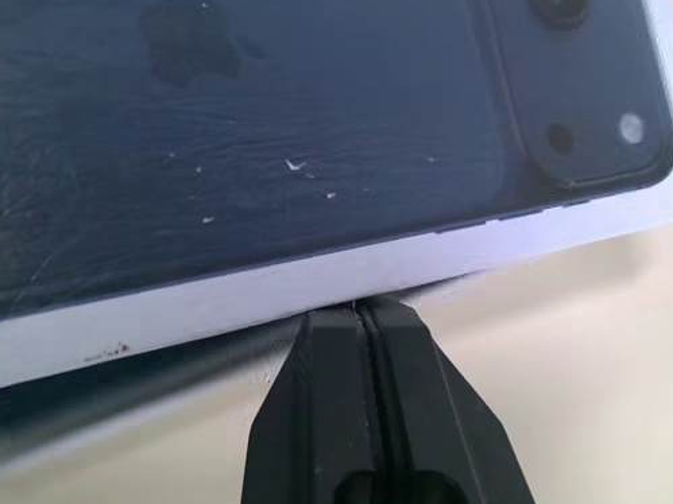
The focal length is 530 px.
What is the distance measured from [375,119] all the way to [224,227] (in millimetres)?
34

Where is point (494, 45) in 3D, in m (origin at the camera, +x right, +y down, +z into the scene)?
(0.032, -0.042, 0.111)

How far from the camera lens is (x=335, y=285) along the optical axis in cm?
9.0

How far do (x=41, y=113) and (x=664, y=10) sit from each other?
13.8 cm

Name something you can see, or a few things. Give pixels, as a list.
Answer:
- dark strip (30, 402)

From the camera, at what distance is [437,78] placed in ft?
0.343

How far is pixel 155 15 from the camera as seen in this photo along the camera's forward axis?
85 mm

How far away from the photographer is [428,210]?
0.101 meters

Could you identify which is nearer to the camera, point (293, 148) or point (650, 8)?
point (293, 148)

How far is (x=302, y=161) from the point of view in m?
0.092

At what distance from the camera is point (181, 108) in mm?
85

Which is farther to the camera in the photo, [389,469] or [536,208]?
[536,208]

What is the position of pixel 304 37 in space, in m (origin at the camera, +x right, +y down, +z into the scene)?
(-0.006, -0.037, 0.094)

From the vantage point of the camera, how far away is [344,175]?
3.73 inches

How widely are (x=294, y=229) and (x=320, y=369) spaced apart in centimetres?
2.8

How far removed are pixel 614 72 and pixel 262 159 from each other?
85mm

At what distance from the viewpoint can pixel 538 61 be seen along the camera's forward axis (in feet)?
0.378

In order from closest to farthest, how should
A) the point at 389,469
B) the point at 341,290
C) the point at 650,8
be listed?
the point at 389,469, the point at 341,290, the point at 650,8
